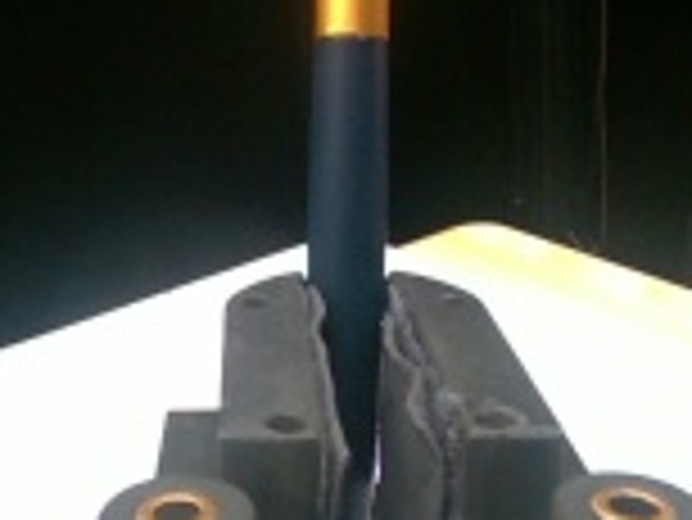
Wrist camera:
Input: What distance separates the point at (603, 309) from the slim pencil-like stick at (346, 97)? I need it in millimeters. Reply in plain English.
Output: The distance is about 452 mm.
Input: Please compare the slim pencil-like stick at (346, 97) and the point at (83, 29) and say which is nearer to the camera. Reply in plain English.
Output: The nearer one is the slim pencil-like stick at (346, 97).
Input: Camera-to-point at (689, 486) range? I need it in millimeters. Reply in plain English.
Output: Roughly 352 mm.
Input: Find the depth of the point at (603, 309). I need it in millimeters. Reply in plain English.
Output: 523 mm from the camera.
Input: Using depth, how far is the point at (535, 481) from the point at (689, 486)? I need it in millimeters. Reply in plain English.
Output: Close to 307 mm.
Input: The point at (617, 33) and the point at (535, 481): which one is nearer to the camera? Reply in plain English.
Output: The nearer one is the point at (535, 481).
